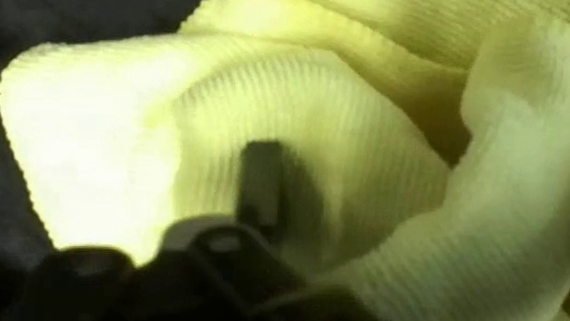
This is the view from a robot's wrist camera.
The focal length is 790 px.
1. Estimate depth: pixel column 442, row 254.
14.4 cm
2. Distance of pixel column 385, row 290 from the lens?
14.2 cm
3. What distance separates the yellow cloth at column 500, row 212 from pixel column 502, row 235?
0.4 cm
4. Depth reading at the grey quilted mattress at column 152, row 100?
not visible
